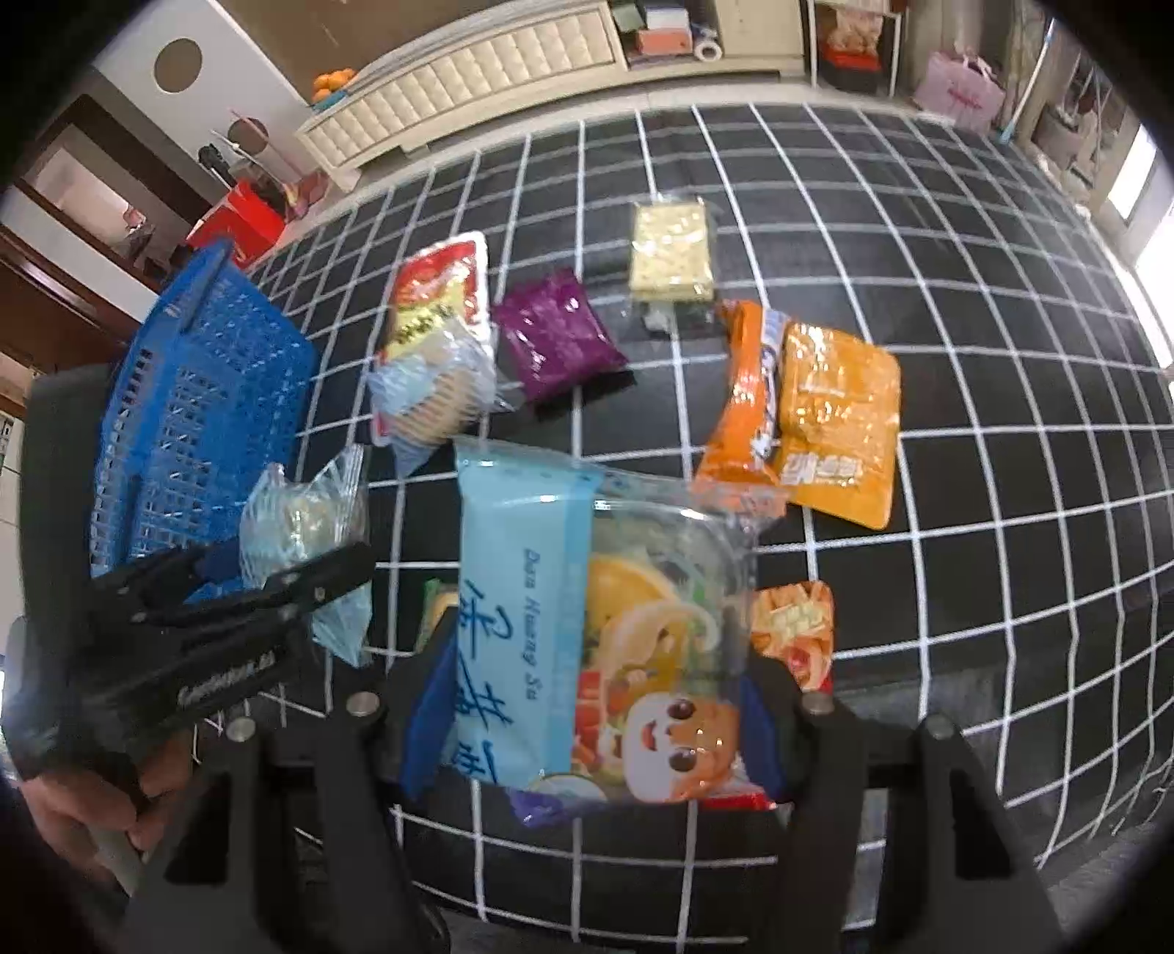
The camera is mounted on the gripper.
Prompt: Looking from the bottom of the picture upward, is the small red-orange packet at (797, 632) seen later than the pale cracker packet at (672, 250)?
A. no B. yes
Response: A

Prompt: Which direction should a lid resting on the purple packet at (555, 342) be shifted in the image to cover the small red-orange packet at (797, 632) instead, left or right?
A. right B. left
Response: A

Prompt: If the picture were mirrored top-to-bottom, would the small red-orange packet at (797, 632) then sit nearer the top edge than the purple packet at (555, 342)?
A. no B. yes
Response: B

